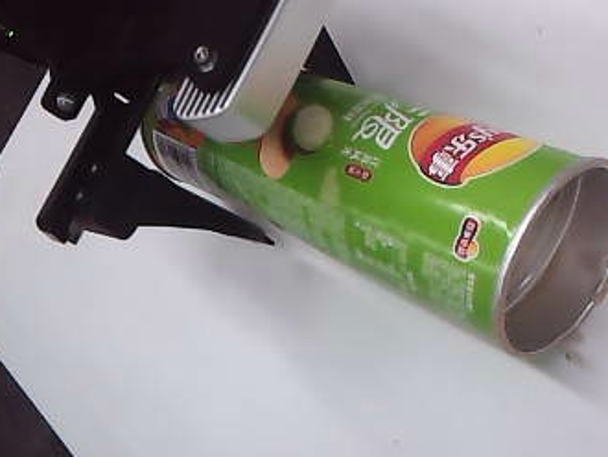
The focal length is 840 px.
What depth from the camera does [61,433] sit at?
451mm

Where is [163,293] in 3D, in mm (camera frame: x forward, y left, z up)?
(442, 75, -35)

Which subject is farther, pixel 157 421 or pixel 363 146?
pixel 157 421

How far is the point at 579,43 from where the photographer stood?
35.1 centimetres

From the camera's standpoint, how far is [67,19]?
0.304 m

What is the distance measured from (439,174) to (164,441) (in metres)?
0.212

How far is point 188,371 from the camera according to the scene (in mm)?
411

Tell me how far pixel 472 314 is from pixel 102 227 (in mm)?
147

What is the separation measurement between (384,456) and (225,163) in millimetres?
137

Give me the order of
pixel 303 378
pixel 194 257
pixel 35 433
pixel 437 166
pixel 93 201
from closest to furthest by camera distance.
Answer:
pixel 437 166, pixel 93 201, pixel 303 378, pixel 194 257, pixel 35 433

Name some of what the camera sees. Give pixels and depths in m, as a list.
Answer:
- long bright-green cylindrical chip can (391, 198): 0.280 m

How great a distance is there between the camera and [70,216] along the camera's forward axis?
0.314m

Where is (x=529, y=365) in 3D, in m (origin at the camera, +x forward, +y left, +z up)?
(0.311, -0.084, -0.051)

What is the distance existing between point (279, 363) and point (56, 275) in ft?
0.615

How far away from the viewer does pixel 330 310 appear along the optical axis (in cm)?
37.4

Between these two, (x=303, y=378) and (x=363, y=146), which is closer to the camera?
(x=363, y=146)

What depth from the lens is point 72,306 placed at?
1.583 ft

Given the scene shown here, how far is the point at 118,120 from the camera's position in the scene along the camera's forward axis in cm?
31.2
